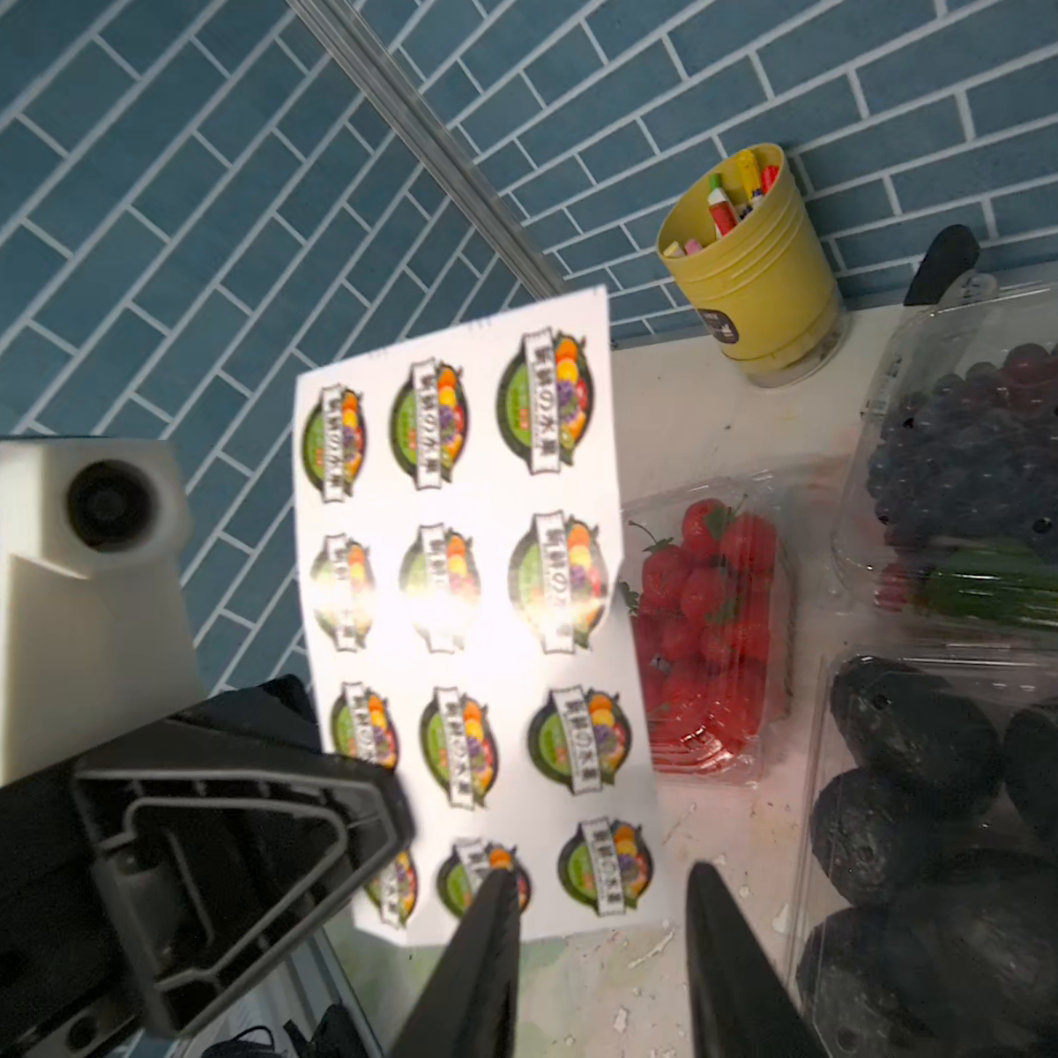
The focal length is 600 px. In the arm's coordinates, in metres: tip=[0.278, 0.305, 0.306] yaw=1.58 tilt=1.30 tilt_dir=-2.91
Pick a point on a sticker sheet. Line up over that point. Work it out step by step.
Sticker sheet: at (456, 446)
Where the gripper would land: (946, 1039)
Gap right in the image: about -0.009 m
Gap up in the image: about 0.077 m
Image right, in the arm's axes = (cos(yaw), sin(yaw)) = (cos(1.58), sin(1.58)) = (-0.009, 1.000)
Image up, in the arm's axes = (-sin(yaw), cos(yaw)) = (-1.000, -0.009)
Move = gap right * image right + gap up * image up = -0.009 * (-0.009, 1.000) + 0.077 * (-1.000, -0.009) = (-0.077, -0.010) m
New position = tip + move = (0.278, 0.305) + (-0.077, -0.010) = (0.201, 0.295) m
Length of the move = sqrt((-0.077)^2 + (-0.010)^2) = 0.078 m
Already lined up (within 0.02 m)? 0.078 >= 0.02, so no
